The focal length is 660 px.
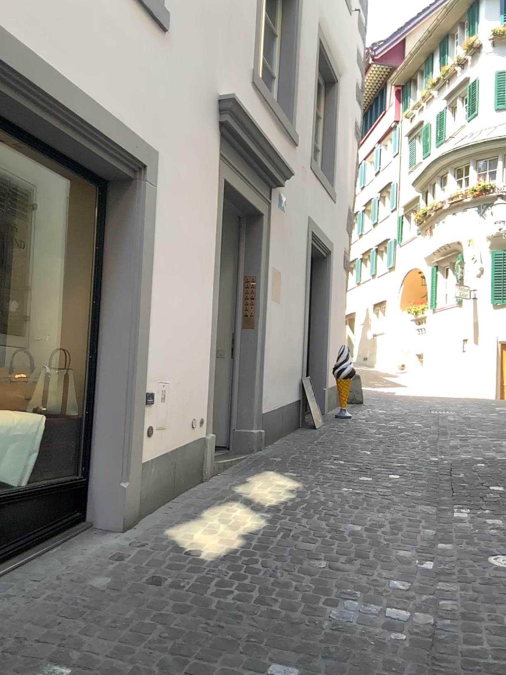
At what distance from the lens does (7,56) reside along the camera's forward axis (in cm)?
277

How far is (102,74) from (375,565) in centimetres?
292

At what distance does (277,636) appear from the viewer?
255 cm

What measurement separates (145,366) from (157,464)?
704 millimetres

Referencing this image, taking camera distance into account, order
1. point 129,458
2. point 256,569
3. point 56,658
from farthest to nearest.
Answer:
point 129,458
point 256,569
point 56,658

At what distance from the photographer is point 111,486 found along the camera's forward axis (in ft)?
12.3

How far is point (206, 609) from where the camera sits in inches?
109

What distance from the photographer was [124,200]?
3.90m

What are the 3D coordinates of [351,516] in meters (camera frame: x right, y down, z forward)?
(0.62, 1.13, 4.12)

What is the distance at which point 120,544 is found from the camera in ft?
11.4

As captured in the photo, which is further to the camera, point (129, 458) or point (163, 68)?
point (163, 68)

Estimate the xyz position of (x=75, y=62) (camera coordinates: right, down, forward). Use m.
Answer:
(-0.88, -1.36, 3.25)

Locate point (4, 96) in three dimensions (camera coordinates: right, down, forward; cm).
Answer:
(-110, -107, 290)

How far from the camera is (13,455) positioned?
325 cm

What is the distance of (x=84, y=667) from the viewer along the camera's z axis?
2.29 meters

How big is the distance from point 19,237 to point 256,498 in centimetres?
234

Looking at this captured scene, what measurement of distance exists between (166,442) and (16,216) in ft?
5.86

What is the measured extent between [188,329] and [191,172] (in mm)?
1106

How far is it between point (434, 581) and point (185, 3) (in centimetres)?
393

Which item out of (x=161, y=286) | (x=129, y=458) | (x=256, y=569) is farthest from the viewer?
(x=161, y=286)

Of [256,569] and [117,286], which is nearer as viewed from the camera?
[256,569]

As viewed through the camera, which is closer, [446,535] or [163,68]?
[446,535]

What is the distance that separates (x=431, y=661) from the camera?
2.43 m
